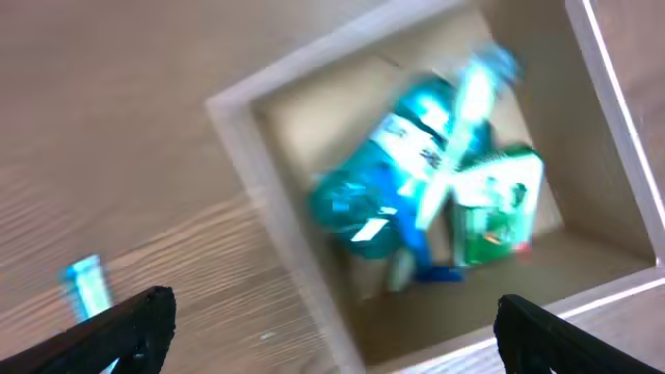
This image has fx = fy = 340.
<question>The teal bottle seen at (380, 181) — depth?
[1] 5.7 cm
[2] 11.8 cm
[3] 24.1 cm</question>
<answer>[3] 24.1 cm</answer>
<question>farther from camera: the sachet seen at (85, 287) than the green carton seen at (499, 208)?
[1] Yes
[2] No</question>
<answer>[1] Yes</answer>
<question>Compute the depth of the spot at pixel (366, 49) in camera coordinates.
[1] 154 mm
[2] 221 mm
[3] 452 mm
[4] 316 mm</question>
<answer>[2] 221 mm</answer>
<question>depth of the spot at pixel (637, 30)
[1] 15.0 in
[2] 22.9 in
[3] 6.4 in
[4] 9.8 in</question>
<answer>[4] 9.8 in</answer>
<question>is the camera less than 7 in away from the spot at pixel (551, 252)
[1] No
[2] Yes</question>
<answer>[1] No</answer>
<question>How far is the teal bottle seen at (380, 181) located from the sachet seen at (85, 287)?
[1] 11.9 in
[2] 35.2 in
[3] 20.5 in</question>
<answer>[1] 11.9 in</answer>
